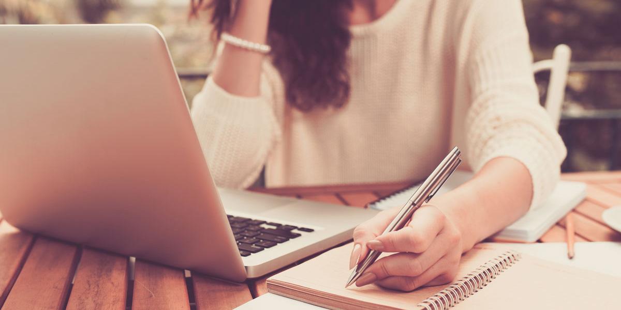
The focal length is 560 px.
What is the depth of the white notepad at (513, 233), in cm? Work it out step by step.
Edges: (374, 202), (564, 217)
Actual size across the view ≈ 27.9 cm
Size in pixels = √((564 - 374)² + (217 - 202)²) = 191 px
Distance = focal length × actual size / size in pixels = 560 × 27.9 / 191 = 81.8 cm
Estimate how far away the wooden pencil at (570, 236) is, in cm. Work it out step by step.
Edges: (569, 213), (572, 259)
Actual size across the view ≈ 5.8 cm
Size in pixels = √((572 - 569)² + (259 - 213)²) = 46 px
Distance = focal length × actual size / size in pixels = 560 × 5.8 / 46 = 70.6 cm
